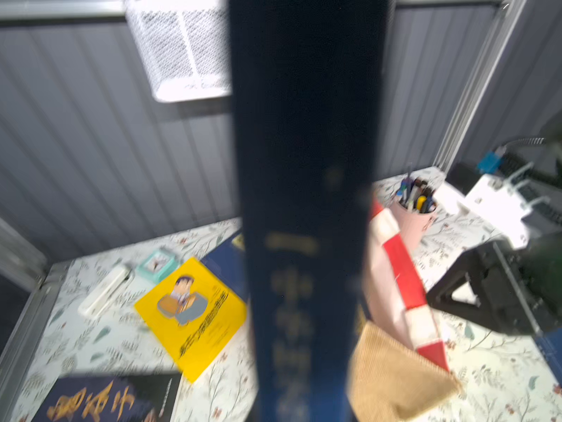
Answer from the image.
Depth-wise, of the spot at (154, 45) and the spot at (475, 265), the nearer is the spot at (475, 265).
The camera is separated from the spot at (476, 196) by 21.2 cm.
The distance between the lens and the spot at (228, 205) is 67.7 cm.
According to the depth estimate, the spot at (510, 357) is 39.1 cm from the camera.
